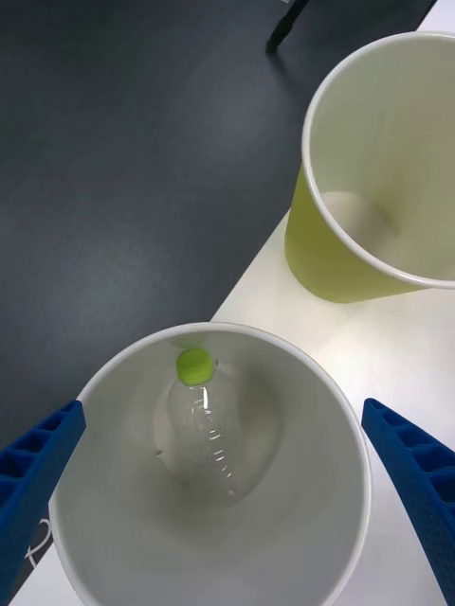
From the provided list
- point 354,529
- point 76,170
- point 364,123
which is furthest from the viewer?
point 76,170

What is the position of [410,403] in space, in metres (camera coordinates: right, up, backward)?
(0.238, -0.128, -0.476)

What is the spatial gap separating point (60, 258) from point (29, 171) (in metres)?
0.341

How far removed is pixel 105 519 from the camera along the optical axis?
0.925 feet

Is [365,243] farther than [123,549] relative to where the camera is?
Yes

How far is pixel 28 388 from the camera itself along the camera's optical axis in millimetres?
1163

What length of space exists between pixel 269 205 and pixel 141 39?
0.816m

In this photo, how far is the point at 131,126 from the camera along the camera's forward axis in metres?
1.309

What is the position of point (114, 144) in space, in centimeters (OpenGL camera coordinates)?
(-39.2, 56.2, -129.8)

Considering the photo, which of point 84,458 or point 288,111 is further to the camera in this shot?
point 288,111

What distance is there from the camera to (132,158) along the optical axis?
1286mm

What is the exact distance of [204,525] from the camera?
370 mm

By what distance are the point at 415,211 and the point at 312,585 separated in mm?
407

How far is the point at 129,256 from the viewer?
1.224 m

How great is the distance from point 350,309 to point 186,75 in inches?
48.61

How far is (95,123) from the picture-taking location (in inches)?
51.73

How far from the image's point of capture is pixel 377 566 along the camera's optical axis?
1.457ft

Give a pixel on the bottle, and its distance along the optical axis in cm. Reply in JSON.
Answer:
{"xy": [203, 426], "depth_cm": 45.8}
